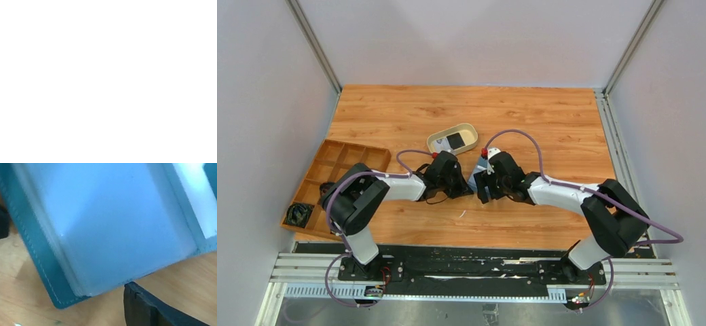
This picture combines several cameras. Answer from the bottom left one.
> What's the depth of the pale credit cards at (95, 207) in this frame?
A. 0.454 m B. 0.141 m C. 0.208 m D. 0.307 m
B
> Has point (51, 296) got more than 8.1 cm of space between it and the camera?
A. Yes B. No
A
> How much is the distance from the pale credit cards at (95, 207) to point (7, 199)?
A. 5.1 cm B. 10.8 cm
A
